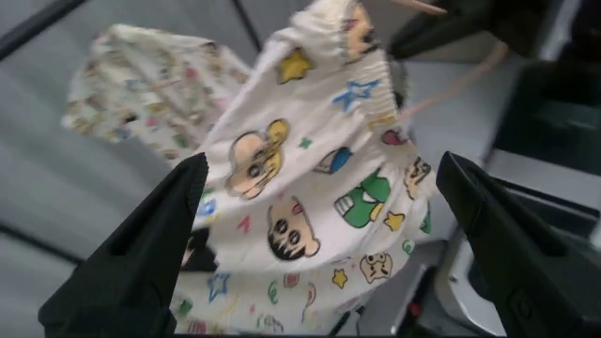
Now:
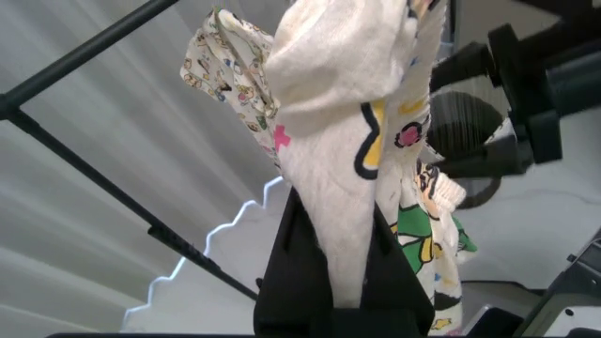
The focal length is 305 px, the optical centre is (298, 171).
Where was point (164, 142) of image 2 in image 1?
[80, 178]
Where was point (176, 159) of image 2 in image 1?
[97, 194]
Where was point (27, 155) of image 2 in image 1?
out of view
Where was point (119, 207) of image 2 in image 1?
[37, 261]
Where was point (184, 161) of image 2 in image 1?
[108, 195]
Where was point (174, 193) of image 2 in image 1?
[102, 232]
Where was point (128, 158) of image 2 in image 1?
[38, 203]
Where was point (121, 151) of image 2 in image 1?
[27, 197]
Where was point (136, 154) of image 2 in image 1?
[48, 197]
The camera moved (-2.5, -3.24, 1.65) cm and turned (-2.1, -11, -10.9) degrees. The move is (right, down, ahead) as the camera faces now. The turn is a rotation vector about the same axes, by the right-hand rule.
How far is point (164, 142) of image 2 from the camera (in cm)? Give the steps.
In image 1: (80, 178)
Lens distortion: small
Corrected for the turn = (80, 178) rotated by (2.1, 11, 10.9) degrees = (161, 135)
Parallax in y = 135 − 142 = -7 px, too small to triangulate
Estimated depth ≈ 124.1 cm
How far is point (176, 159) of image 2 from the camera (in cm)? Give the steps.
In image 1: (97, 194)
Lens distortion: small
Corrected for the turn = (97, 194) rotated by (2.1, 11, 10.9) degrees = (172, 152)
Parallax in y = 152 − 159 = -7 px, too small to triangulate
Estimated depth ≈ 130.0 cm
